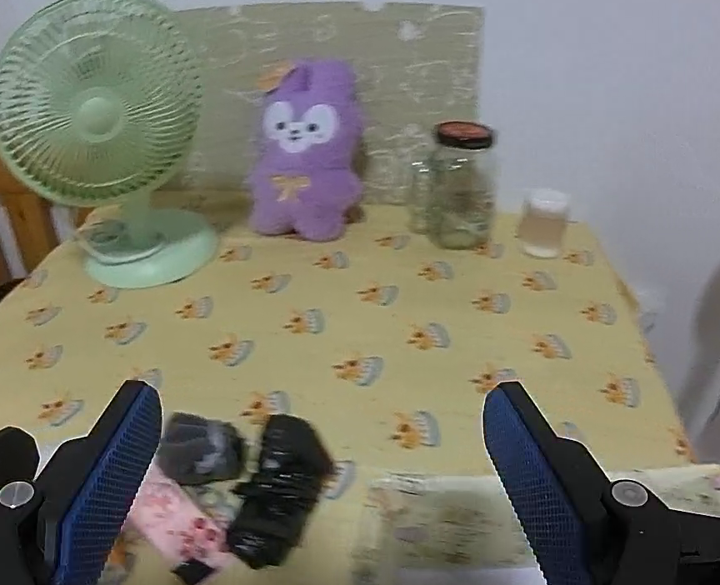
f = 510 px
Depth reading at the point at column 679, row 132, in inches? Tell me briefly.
23.5 inches.
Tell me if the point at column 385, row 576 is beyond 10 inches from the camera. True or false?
False.
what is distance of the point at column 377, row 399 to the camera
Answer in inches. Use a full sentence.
The camera is 16.0 inches from the point at column 377, row 399.
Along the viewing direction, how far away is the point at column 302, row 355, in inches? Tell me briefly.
Depth: 17.8 inches.
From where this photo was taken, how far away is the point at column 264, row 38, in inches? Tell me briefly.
Maybe 23.6 inches.
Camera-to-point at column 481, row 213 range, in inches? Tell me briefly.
Its depth is about 22.9 inches.
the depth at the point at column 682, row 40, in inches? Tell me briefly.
That's 20.8 inches.
